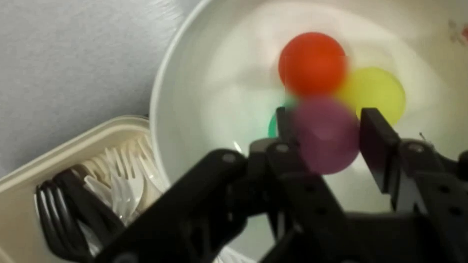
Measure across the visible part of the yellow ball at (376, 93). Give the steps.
Actual size ≈ 3.9 cm
Edges: (342, 88), (405, 99)
Size in pixels = √((405 - 342)² + (99 - 88)²) = 64 px
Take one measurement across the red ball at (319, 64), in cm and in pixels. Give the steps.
Actual size ≈ 4.2 cm
Edges: (278, 64), (347, 64)
Size in pixels = 347 - 278 = 69 px
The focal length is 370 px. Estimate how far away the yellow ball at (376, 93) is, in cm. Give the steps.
Depth = focal length · actual size / size in pixels = 370 · 3.9 / 64 = 22.5 cm
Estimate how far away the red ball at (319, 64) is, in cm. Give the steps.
Depth = focal length · actual size / size in pixels = 370 · 4.2 / 69 = 22.5 cm
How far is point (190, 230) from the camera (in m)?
0.092
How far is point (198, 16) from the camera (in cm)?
15.9
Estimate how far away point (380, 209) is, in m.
0.226
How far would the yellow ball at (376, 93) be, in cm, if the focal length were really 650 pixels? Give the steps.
Depth = focal length · actual size / size in pixels = 650 · 3.9 / 64 = 39.6 cm
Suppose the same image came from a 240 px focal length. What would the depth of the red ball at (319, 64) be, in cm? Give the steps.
Depth = focal length · actual size / size in pixels = 240 · 4.2 / 69 = 14.6 cm
